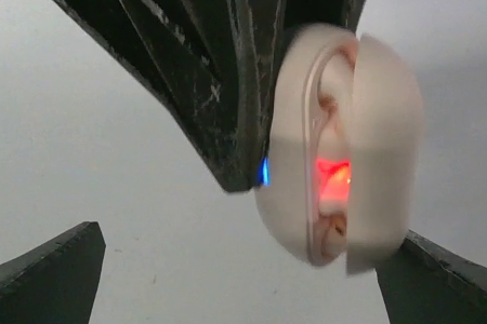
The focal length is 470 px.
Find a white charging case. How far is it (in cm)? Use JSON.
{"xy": [334, 190], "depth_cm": 11.1}
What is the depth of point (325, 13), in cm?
11.1
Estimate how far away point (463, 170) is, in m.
0.509
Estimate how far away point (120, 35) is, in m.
0.109
